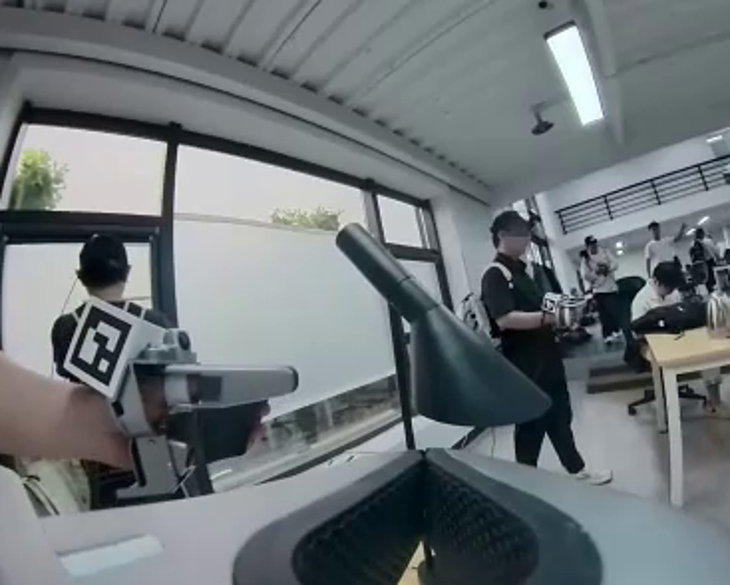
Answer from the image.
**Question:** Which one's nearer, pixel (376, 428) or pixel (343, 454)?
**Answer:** pixel (343, 454)

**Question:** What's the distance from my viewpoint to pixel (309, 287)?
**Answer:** roughly 223 centimeters

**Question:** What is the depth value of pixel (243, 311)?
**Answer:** roughly 187 centimeters

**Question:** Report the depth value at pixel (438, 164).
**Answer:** roughly 305 centimeters

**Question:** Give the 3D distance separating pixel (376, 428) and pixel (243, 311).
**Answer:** roughly 133 centimeters

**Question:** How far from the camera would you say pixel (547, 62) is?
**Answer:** roughly 173 centimeters

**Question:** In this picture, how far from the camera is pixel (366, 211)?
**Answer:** roughly 280 centimeters

